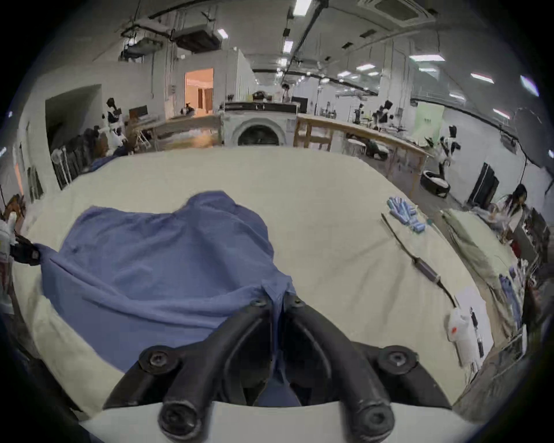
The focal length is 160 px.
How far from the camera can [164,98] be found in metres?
3.549

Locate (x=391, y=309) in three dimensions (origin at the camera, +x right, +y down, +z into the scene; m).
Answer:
(0.182, 0.140, 0.195)

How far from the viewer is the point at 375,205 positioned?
45.0 centimetres

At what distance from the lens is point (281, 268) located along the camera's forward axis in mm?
255

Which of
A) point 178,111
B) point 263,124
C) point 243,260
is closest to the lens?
point 243,260

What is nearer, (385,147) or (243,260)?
(243,260)

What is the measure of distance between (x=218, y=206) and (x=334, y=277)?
0.240 m

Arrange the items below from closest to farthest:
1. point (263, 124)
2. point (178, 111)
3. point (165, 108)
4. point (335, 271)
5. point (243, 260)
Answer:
point (243, 260) → point (335, 271) → point (263, 124) → point (165, 108) → point (178, 111)

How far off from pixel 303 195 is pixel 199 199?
0.278m

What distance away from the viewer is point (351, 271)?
257 mm

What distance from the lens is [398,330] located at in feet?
0.542

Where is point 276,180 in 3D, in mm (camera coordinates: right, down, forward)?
(-3, -131, 512)

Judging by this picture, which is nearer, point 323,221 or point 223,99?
point 323,221

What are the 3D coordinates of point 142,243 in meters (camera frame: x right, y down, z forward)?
(-0.253, 0.042, 0.239)

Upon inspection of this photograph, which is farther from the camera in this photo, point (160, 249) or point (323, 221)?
point (323, 221)

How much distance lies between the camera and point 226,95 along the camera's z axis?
4.480 meters

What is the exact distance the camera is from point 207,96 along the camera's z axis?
4.459m

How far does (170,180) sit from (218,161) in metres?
0.227

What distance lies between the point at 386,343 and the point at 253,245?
0.250 meters

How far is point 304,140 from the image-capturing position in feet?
4.412

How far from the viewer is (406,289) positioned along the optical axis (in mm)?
223

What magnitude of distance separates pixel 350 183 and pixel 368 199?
10.9cm

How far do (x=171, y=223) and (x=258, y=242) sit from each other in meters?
0.184
